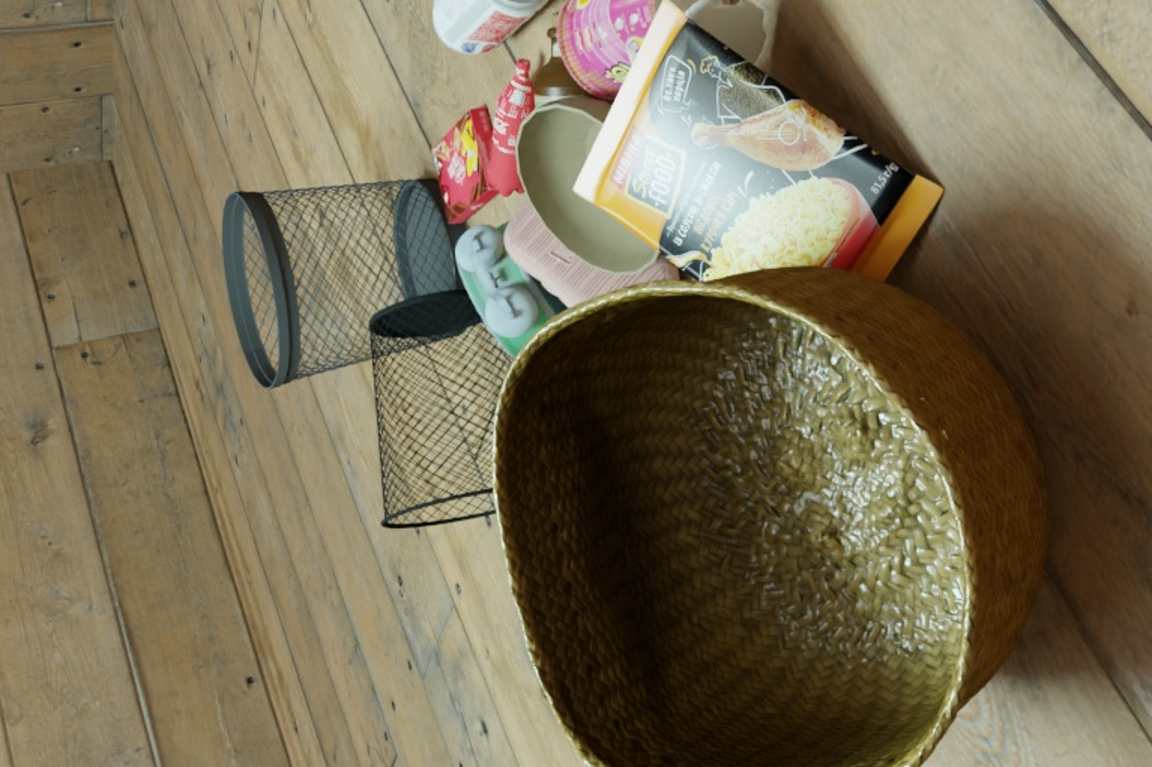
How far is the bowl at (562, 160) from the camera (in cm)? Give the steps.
Edge pixels: (556, 101), (615, 274)
Actual size ≈ 14.5 cm
Apparent size = √((615 - 556)² + (274 - 101)²) = 183 px
Focal length ≈ 1380 px
Distance = focal length · actual size / apparent size = 1380 · 14.5 / 183 = 109.3 cm
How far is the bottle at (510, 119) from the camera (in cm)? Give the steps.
Edge pixels: (520, 58), (500, 195)
Actual size ≈ 13.2 cm
Apparent size = √((520 - 500)² + (195 - 58)²) = 138 px
Distance = focal length · actual size / apparent size = 1380 · 13.2 / 138 = 132.0 cm
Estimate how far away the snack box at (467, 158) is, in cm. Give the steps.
Edge pixels: (461, 117), (465, 221)
Actual size ≈ 11.1 cm
Apparent size = √((465 - 461)² + (221 - 117)²) = 104 px
Distance = focal length · actual size / apparent size = 1380 · 11.1 / 104 = 147.3 cm
